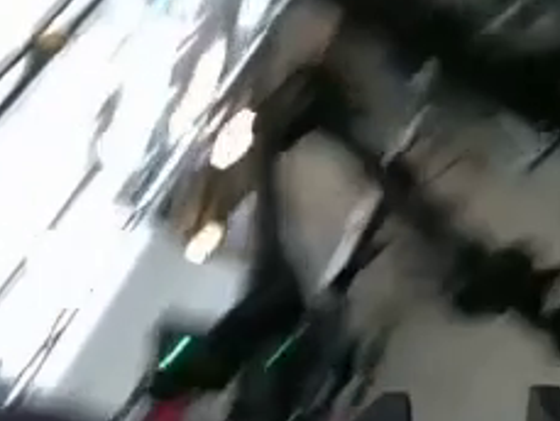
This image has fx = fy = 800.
Query: The point at (160, 28) to the point at (145, 96), how far? (in m) Digits only.
Result: 0.36
Query: Could you estimate how far the point at (121, 140) is from the camera? (in m) Digits only.
Result: 3.97
Query: Out of the point at (519, 361) and the point at (441, 412), which one is the farther away?
Result: point at (441, 412)
